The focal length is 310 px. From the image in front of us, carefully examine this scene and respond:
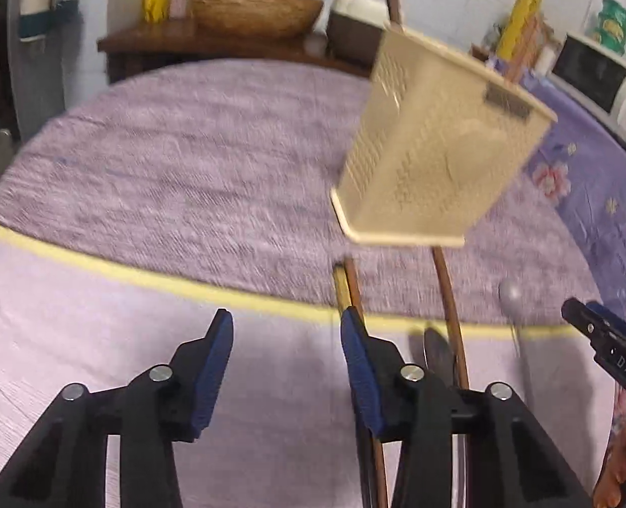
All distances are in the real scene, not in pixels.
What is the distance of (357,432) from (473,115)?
0.195 metres

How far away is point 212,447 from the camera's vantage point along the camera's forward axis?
0.122 m

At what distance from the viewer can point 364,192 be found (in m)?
0.215

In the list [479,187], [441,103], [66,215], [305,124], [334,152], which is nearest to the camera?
[441,103]

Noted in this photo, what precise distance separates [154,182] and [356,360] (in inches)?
8.22

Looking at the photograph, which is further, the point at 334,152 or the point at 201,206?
the point at 334,152

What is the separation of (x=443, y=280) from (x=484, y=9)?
1.362 m

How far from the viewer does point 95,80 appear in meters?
0.621

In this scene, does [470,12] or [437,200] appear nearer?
[437,200]

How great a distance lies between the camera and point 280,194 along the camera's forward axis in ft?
0.830

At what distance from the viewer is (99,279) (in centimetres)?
15.7

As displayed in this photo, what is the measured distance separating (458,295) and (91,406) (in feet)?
0.821

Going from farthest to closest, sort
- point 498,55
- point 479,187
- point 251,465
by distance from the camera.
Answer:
1. point 498,55
2. point 479,187
3. point 251,465

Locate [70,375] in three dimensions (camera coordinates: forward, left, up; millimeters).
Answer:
(116, 125, -67)

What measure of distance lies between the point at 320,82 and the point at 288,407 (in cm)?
50.1

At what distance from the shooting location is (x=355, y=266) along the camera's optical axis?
0.223m

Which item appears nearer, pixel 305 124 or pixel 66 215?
pixel 66 215

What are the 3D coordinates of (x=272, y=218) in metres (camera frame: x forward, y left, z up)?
(0.232, 0.031, 0.027)

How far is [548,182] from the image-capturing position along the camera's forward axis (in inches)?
25.90

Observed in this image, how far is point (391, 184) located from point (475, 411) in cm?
15.9

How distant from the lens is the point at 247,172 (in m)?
0.259

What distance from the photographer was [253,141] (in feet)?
0.965

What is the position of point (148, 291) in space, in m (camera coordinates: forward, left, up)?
(0.164, 0.097, -0.024)
